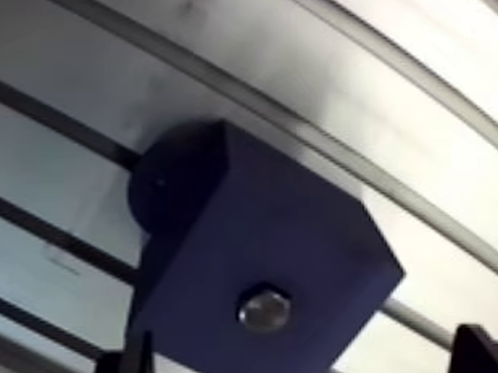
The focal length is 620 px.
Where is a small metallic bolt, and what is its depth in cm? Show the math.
Position in the image: (266, 302)
Edge pixels: (241, 299), (287, 322)
Span in the image = √((287 - 241)² + (322 - 299)²) = 51 px
Real span ≈ 1.9 cm
Distance from the camera = focal length × real span / span in the image = 620 × 1.9 / 51 = 23.1 cm
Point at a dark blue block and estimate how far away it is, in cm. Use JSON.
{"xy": [255, 226], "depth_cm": 20.5}
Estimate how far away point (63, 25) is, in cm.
23.9
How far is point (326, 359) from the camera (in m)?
0.23
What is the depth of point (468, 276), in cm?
29.2
